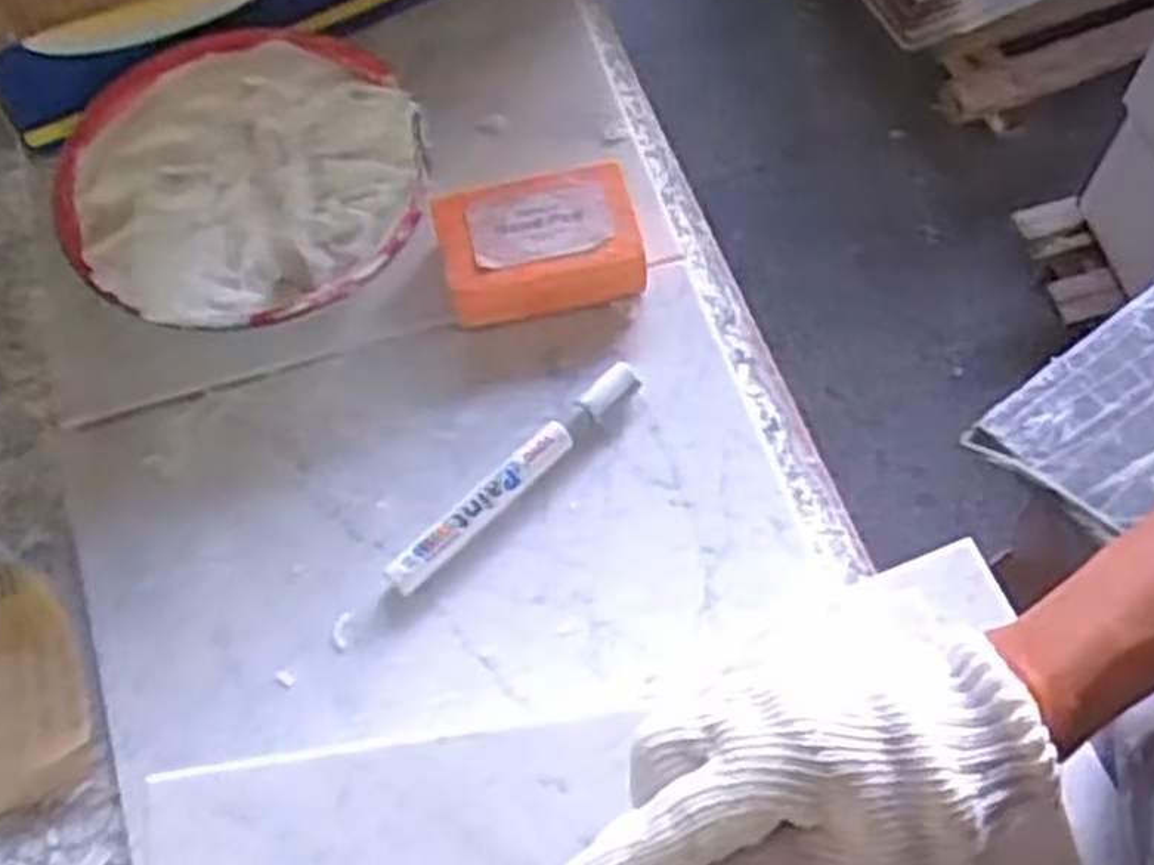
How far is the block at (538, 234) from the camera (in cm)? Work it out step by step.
Edge pixels: (443, 268), (640, 227)
Real size parallel to the image plane ≈ 9.6 cm
Apparent size = sqrt((640 - 443)^2 + (268 - 227)^2) = 201 px
Focal length ≈ 1170 px
Depth = focal length * real size / apparent size = 1170 * 9.6 / 201 = 55.9 cm
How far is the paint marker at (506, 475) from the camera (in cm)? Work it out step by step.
Edge pixels: (390, 588), (634, 371)
Real size parallel to the image plane ≈ 14.6 cm
Apparent size = sqrt((634 - 390)^2 + (588 - 371)^2) = 327 px
Depth = focal length * real size / apparent size = 1170 * 14.6 / 327 = 52.2 cm
